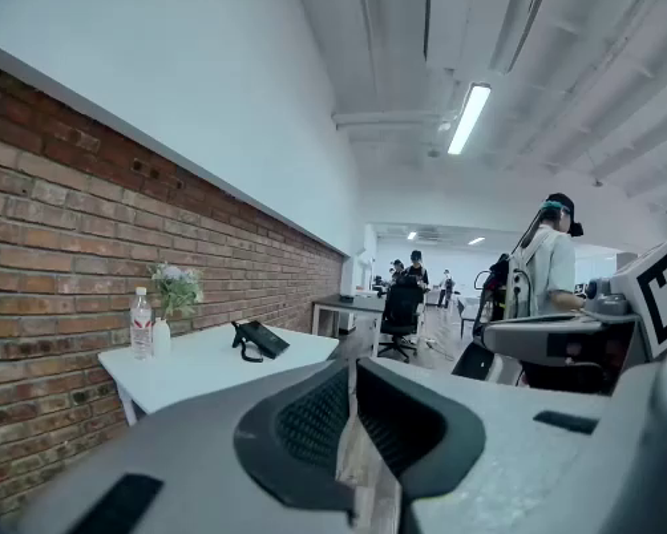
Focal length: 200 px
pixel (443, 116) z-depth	1.59 m
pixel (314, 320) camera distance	2.32 m
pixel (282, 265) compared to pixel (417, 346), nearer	Pixel (282, 265)
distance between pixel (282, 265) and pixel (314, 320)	0.98 m
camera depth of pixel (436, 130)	1.87 m
